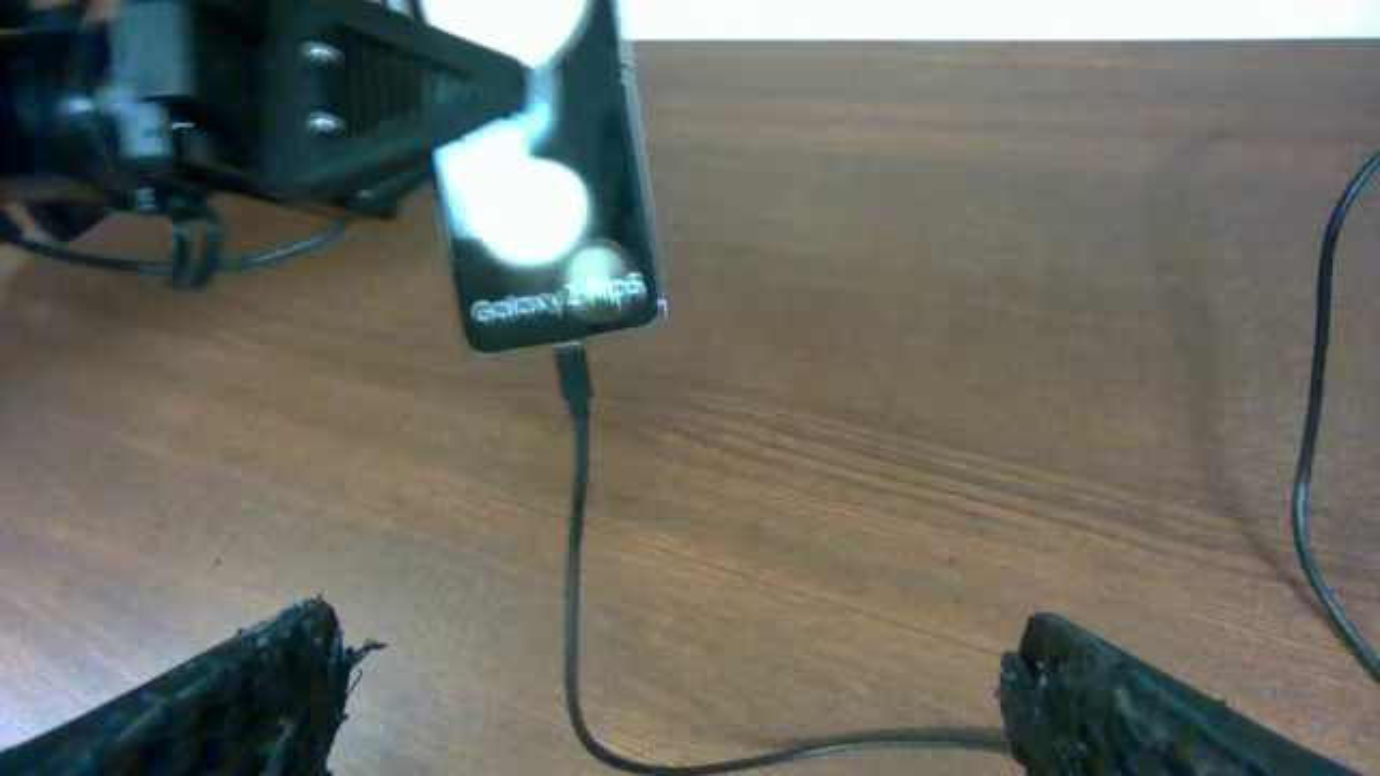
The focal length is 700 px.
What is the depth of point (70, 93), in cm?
21.1
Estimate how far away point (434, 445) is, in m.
0.478
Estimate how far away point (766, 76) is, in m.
0.622
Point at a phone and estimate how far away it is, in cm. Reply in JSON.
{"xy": [544, 190], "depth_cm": 22.5}
